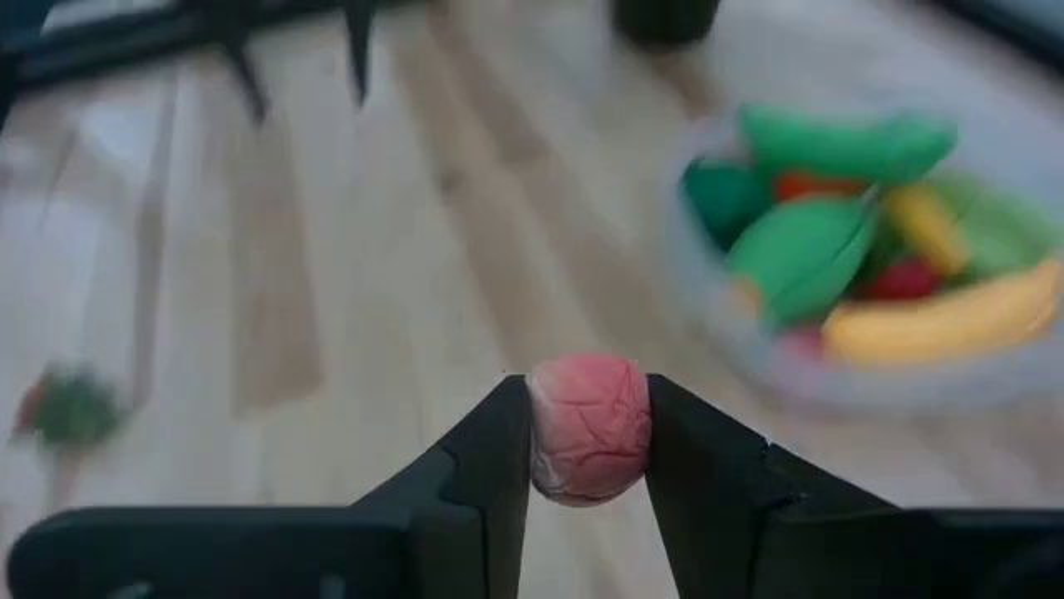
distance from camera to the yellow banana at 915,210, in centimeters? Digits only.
24.0
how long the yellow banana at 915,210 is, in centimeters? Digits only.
4.4
